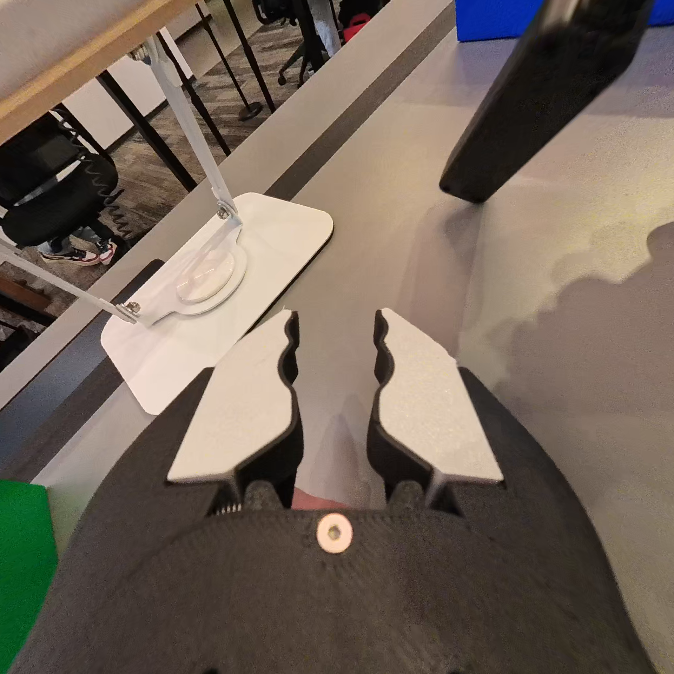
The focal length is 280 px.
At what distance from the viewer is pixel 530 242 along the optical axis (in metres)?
0.187

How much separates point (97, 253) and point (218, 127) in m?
1.632

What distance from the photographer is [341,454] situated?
0.530 ft

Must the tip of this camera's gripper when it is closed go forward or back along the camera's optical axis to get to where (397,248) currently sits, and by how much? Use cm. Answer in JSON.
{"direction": "forward", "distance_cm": 8.0}

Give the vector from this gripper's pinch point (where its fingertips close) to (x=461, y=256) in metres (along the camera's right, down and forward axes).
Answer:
(0.088, -0.046, 0.057)

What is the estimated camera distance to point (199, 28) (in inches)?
149.42

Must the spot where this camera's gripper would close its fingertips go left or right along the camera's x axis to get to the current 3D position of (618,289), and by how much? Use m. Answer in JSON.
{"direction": "right", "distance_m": 0.155}

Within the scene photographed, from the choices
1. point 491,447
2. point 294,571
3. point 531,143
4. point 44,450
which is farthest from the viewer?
point 44,450

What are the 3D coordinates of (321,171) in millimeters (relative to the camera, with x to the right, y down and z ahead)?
(-18, -182, 311)

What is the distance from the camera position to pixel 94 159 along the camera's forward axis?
133.1 centimetres

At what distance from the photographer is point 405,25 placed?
0.433 metres

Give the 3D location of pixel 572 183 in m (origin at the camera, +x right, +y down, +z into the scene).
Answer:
(0.165, -0.108, 0.199)

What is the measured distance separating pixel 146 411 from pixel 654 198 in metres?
0.374

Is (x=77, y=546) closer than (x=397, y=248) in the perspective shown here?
Yes

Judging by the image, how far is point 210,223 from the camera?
1.066 ft

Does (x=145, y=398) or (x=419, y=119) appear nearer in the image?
(x=145, y=398)

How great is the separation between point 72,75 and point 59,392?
26.4cm

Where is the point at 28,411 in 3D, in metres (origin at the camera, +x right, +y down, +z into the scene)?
(-0.297, 0.072, 0.272)

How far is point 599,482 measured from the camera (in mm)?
122

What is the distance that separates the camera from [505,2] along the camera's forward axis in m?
0.295

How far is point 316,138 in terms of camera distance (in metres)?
0.350

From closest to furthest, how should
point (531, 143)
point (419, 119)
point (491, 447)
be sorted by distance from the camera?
point (491, 447) → point (531, 143) → point (419, 119)

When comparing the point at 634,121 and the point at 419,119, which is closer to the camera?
the point at 634,121

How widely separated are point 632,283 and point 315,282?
0.645 ft

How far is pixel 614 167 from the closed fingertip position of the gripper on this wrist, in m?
0.223

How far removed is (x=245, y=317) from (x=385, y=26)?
55.5 cm

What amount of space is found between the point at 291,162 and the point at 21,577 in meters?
0.410
